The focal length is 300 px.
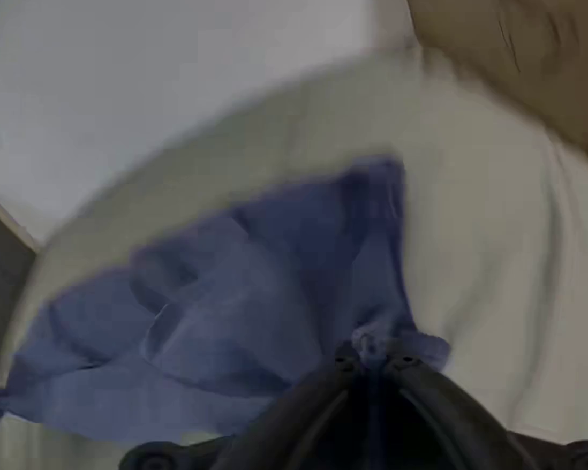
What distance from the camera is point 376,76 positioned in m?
0.43

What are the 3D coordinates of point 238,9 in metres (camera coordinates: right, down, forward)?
(-0.153, -0.489, 0.556)

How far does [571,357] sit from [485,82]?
1.160 ft

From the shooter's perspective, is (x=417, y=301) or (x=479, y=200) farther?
(x=479, y=200)

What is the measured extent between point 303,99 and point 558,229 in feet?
1.41

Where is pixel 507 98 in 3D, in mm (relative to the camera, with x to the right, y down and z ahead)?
(248, -166, 273)

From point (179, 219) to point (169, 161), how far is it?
0.23 m

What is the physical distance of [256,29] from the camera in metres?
0.59

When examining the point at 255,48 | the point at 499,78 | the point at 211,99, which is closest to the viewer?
the point at 499,78

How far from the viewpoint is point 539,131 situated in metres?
0.22

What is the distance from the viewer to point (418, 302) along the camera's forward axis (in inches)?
7.51

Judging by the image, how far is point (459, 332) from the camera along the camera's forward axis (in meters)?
0.16

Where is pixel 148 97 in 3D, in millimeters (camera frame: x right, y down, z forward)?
(-392, -338, 689)

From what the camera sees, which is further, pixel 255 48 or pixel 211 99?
pixel 211 99

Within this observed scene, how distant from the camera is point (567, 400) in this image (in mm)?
104

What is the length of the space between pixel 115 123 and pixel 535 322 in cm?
94.4

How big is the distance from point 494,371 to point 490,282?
61mm

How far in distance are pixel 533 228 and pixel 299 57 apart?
2.156ft

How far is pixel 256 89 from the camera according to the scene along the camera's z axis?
0.63 metres

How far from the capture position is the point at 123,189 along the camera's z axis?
24.68 inches

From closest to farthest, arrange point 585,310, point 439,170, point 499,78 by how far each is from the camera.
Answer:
point 585,310 → point 439,170 → point 499,78

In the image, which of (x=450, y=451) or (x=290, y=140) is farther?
(x=290, y=140)

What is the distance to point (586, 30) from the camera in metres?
0.13
